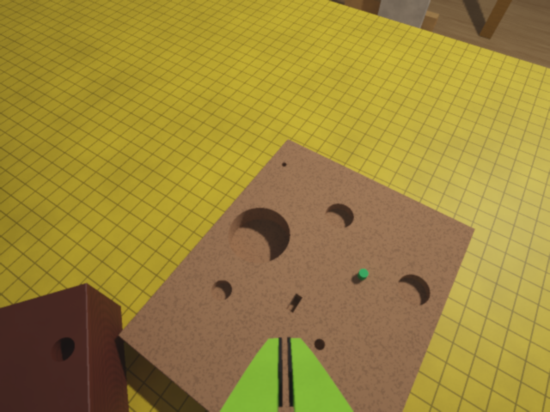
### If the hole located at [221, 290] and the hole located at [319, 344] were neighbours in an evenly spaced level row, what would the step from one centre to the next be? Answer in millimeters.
79mm

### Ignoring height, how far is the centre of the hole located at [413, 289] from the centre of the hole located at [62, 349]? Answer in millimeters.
230mm

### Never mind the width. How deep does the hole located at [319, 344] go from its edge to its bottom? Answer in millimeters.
8mm

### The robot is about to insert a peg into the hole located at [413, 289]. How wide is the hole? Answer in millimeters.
23mm

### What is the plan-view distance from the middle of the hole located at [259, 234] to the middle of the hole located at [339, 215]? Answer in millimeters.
69mm

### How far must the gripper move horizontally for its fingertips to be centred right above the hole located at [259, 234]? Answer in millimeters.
104mm

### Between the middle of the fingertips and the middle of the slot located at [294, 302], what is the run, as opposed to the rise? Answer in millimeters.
47mm

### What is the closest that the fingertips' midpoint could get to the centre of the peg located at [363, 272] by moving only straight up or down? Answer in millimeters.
90mm

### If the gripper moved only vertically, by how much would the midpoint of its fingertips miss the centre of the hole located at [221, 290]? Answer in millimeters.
71mm

